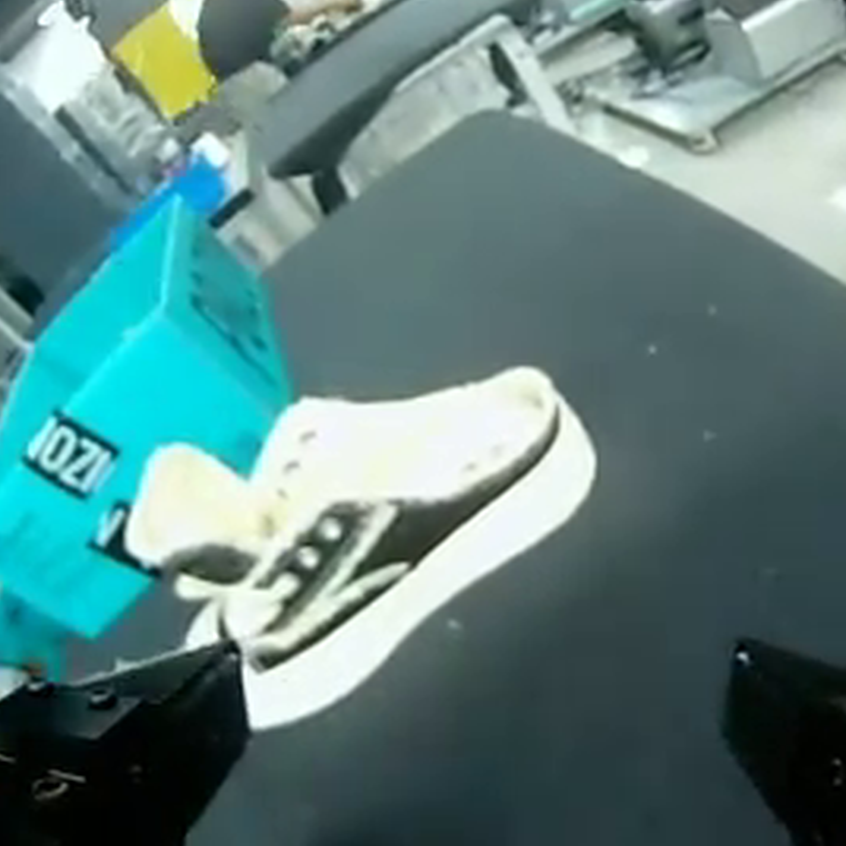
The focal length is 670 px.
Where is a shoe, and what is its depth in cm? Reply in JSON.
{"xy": [377, 512], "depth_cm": 28.4}
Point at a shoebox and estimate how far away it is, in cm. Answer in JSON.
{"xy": [159, 355], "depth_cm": 42.0}
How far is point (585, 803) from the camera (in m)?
0.237
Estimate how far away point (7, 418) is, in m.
0.586
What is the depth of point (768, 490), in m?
0.282
